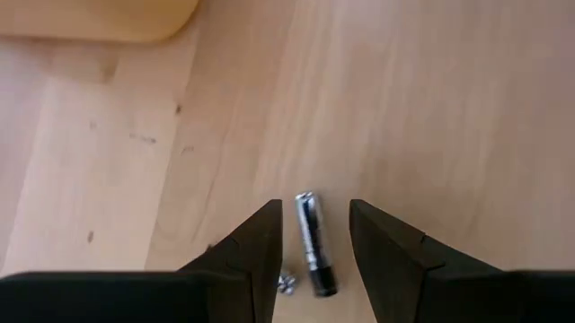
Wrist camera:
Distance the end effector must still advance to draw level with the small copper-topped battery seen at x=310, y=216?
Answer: 1.4 cm
